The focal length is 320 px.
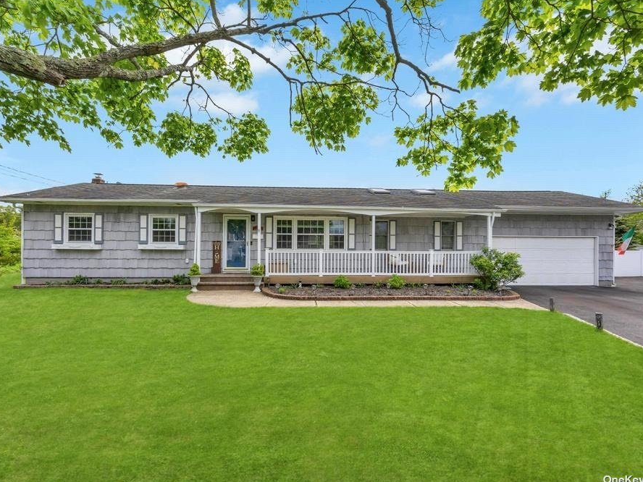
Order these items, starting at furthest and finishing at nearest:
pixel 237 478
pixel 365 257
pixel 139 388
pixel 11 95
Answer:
1. pixel 365 257
2. pixel 11 95
3. pixel 139 388
4. pixel 237 478

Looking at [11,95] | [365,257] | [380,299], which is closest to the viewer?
[11,95]

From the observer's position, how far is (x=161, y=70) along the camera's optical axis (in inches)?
181

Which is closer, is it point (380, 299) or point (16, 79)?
point (16, 79)

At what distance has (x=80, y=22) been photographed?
3555mm

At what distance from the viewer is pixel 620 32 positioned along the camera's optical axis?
12.0ft

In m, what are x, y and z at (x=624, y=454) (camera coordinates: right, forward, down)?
(2.48, 2.71, 1.76)

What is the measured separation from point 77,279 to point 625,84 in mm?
13550

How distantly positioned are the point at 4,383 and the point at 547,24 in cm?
775

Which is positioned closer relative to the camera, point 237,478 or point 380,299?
point 237,478

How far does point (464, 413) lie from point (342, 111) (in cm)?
483

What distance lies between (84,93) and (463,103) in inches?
249

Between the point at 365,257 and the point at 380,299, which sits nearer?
the point at 380,299

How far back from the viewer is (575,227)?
12.4 m

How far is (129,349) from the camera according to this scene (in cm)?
476

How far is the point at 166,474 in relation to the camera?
2300 mm

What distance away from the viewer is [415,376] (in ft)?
13.3

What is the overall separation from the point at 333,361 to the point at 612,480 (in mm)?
2847

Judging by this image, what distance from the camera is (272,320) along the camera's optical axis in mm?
6545

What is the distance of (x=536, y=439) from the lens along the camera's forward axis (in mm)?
2880

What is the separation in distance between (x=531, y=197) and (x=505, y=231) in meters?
2.57

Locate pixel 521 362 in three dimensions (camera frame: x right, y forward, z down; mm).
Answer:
(2810, 4591, 1720)

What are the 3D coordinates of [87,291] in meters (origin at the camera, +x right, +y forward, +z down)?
(-7.10, 9.29, 1.53)
